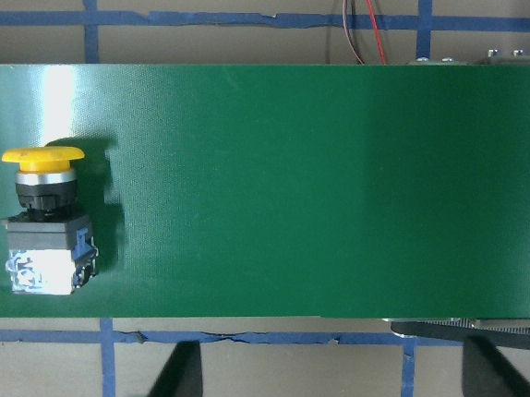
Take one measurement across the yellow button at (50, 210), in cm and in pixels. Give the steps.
Real size ≈ 8.1 cm
Edge pixels: (48, 147), (53, 294)
Apparent size = √((53 − 48)² + (294 − 147)²) = 147 px
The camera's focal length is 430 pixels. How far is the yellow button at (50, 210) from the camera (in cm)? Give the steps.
Distance from the camera = focal length × real size ÷ apparent size = 430 × 8.1 ÷ 147 = 23.7 cm
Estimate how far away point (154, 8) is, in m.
0.301
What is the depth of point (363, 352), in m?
0.340
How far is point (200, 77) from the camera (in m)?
0.243
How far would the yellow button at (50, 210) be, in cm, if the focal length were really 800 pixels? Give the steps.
Distance from the camera = focal length × real size ÷ apparent size = 800 × 8.1 ÷ 147 = 44.1 cm
